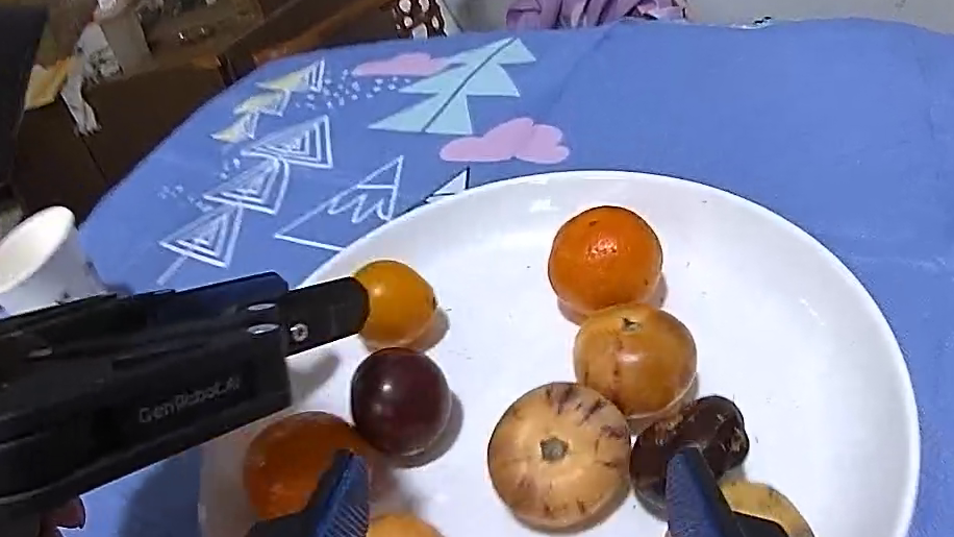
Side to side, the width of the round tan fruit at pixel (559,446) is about 5 cm.
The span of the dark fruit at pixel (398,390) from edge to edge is 4 cm.
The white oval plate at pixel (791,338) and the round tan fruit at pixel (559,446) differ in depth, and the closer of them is the round tan fruit.
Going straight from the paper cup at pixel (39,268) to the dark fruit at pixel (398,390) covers 23 cm.
